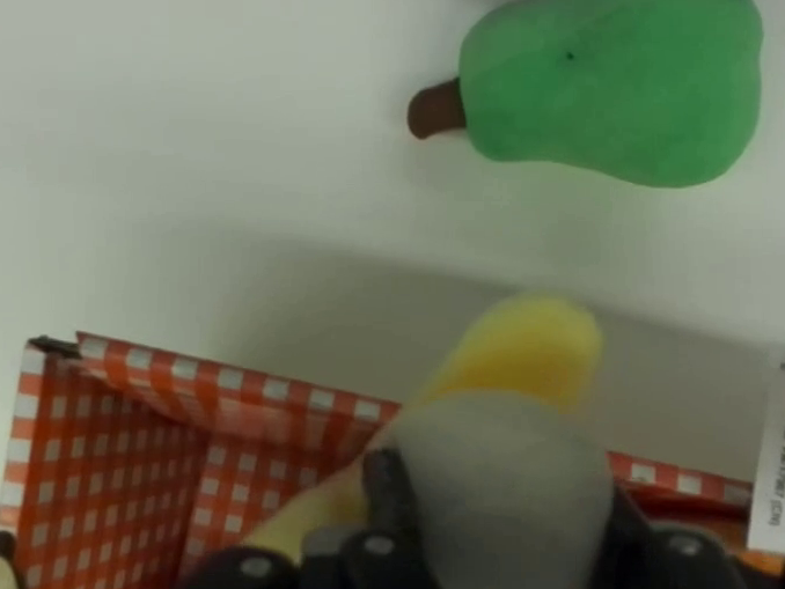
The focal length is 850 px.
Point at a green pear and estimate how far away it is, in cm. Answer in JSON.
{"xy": [611, 89], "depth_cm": 23.2}
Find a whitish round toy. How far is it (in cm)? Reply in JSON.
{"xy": [511, 471], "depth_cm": 15.6}
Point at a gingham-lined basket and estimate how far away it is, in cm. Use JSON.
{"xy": [97, 506], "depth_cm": 22.9}
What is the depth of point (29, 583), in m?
0.205
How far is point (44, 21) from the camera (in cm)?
27.5
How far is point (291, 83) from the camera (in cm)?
27.4
